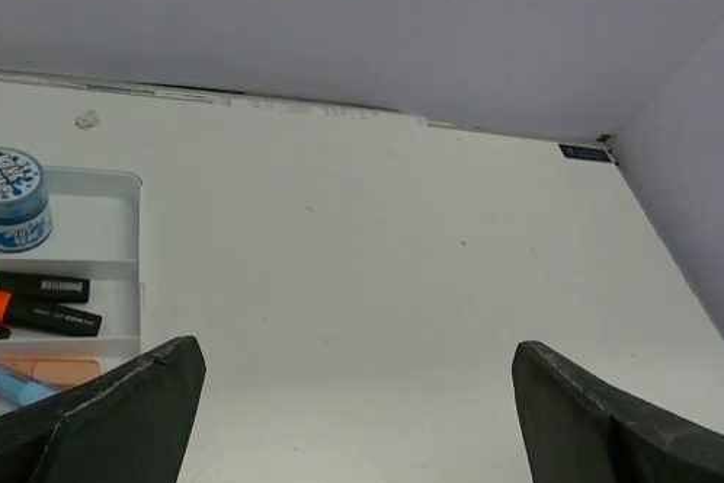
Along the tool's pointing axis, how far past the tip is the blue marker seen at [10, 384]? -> 136 mm
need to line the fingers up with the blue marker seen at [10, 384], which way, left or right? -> left
